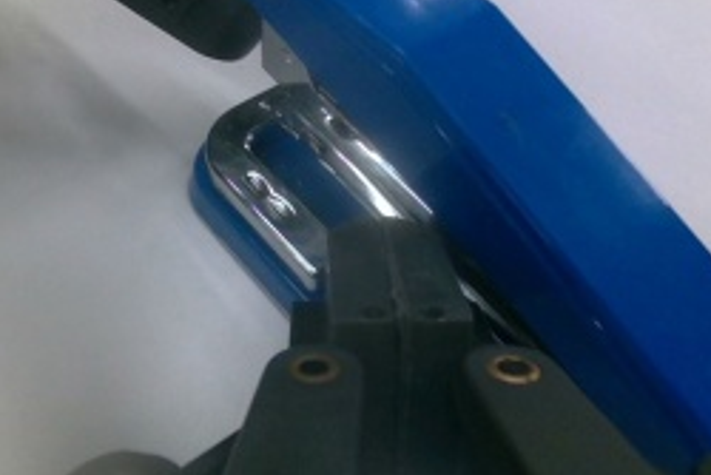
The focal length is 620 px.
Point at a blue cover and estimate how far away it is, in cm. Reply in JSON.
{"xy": [635, 308], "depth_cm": 8.4}
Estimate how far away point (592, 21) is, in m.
0.193
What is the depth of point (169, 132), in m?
0.155
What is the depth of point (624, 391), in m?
0.086
